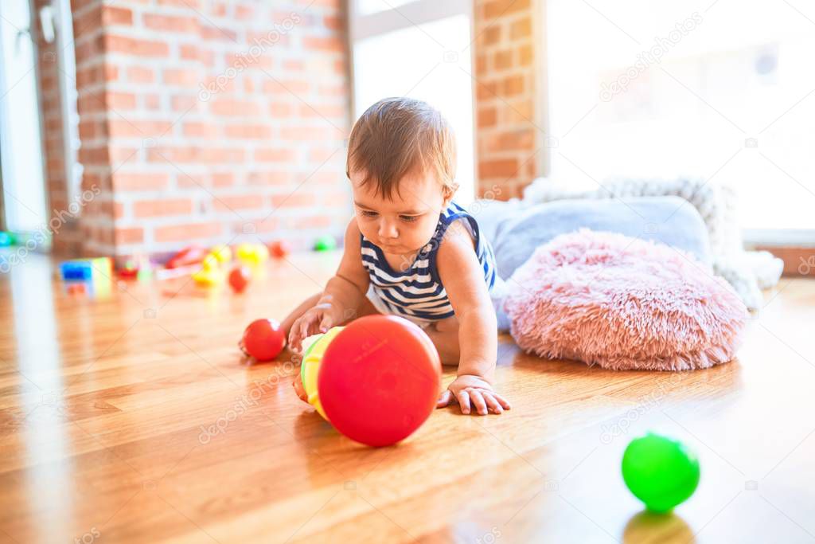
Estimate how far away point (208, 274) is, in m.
2.312
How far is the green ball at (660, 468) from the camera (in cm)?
66.8
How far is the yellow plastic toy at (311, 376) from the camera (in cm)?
95.5
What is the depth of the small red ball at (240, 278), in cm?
214.3
